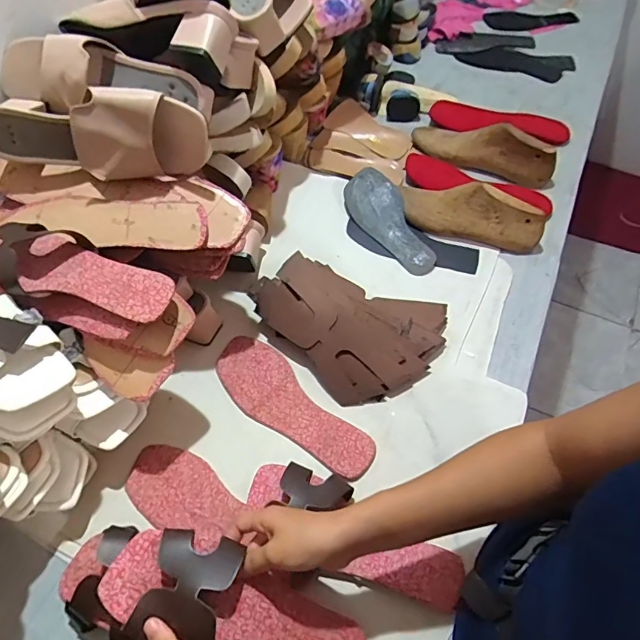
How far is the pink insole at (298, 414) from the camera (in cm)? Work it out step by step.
Edge pixels: (224, 348), (362, 476)
True size ≈ 23.6 cm
Apparent size = √((362 - 224)² + (476 - 348)²) = 188 px
Focal length ≈ 470 px
Depth = focal length · true size / apparent size = 470 · 23.6 / 188 = 59.0 cm
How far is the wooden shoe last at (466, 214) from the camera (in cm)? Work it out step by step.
Edge pixels: (400, 190), (546, 225)
True size ≈ 22.7 cm
Apparent size = √((546 - 400)² + (225 - 190)²) = 150 px
Depth = focal length · true size / apparent size = 470 · 22.7 / 150 = 71.1 cm
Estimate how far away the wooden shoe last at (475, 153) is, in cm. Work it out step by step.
Edge pixels: (413, 130), (554, 172)
True size ≈ 25.1 cm
Apparent size = √((554 - 413)² + (172 - 130)²) = 147 px
Depth = focal length · true size / apparent size = 470 · 25.1 / 147 = 80.3 cm
